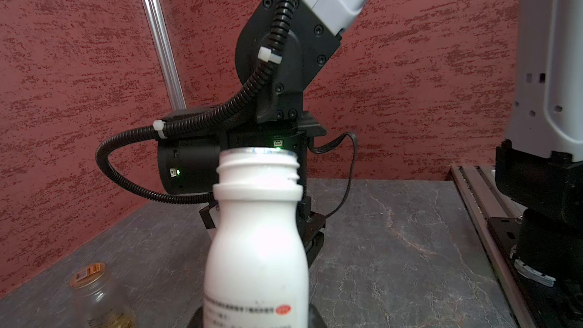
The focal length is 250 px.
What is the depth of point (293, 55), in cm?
16.5
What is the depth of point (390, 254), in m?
0.36
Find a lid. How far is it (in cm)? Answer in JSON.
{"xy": [89, 273], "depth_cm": 28.9}
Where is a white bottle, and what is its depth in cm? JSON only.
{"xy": [256, 268], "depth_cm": 6.9}
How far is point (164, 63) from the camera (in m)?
0.76
